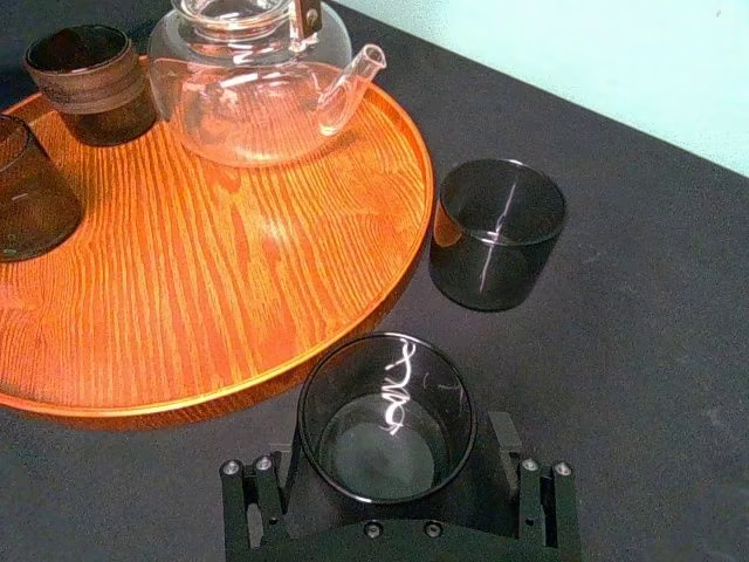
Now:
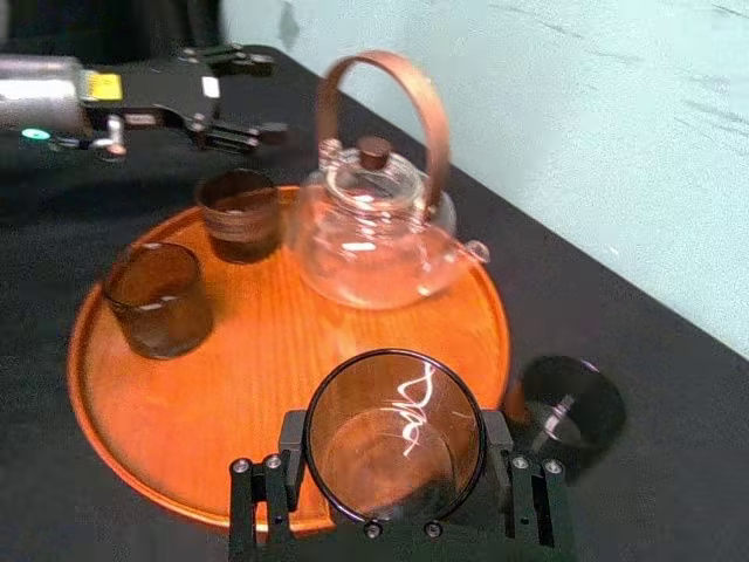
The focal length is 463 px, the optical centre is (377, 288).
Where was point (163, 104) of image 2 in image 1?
out of view
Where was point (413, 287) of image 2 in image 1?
[314, 128]
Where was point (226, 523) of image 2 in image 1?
[115, 413]
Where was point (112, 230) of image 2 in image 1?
out of view
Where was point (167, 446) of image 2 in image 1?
[39, 350]
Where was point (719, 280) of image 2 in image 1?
[655, 69]
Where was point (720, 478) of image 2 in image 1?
[673, 269]
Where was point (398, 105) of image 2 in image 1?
out of view
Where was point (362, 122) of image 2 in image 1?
out of view
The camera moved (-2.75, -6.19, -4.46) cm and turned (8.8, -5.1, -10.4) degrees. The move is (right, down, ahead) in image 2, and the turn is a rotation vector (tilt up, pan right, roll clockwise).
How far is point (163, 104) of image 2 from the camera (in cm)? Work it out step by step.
Same point in image 1: out of view, so can't triangulate
Depth ≈ 35.5 cm
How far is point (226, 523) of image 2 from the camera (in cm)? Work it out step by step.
Same point in image 1: (115, 413)
Lens distortion: small
Without the rotation = (115, 413) rotated by (-8.8, 5.1, 10.4) degrees = (132, 438)
Disparity in x = 132 - 226 = -94 px
Pixels from centre = 132 - 377 = -245 px
Depth = (focal length × move right - pixels from centre × move ahead) / disparity = (463 × (-2.75) - (-245) × (-4.46)) / (-94) = (-1273.25 - 1092.7) / (-94) = -2365.95 / (-94) = 25.2 cm
